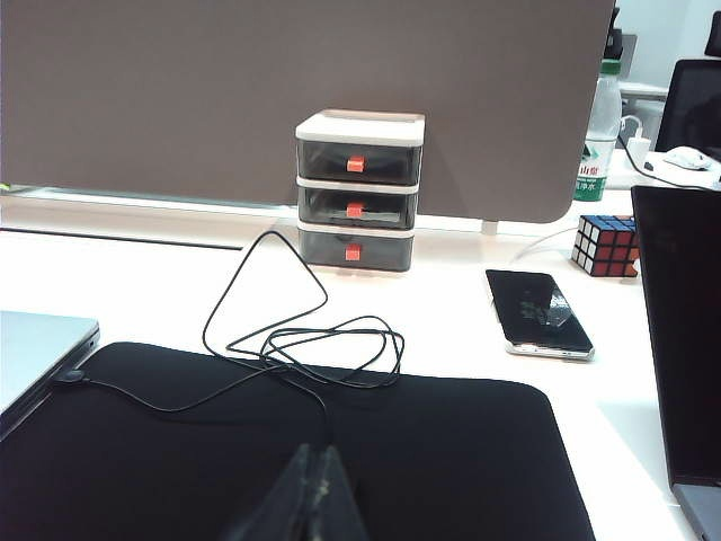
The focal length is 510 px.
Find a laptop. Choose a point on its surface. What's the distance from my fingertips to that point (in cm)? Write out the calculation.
Where the fingertips would meet: pixel (319, 468), depth ≈ 9.6 cm
Laptop: pixel (677, 220), depth ≈ 33.7 cm
Ahead = object depth - fingertip depth = 33.7 - 9.6 = 24.1 cm
Right of the fingertips ≈ 21.2 cm
Down from the fingertips ≈ -6.9 cm
Total distance = sqrt(ahead^2 + right^2 + down^2) = sqrt(24.1^2 + 21.2^2 + (-6.9)^2) = 32.8 cm
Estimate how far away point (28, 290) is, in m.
0.512
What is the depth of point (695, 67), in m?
1.647
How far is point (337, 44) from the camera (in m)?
0.612
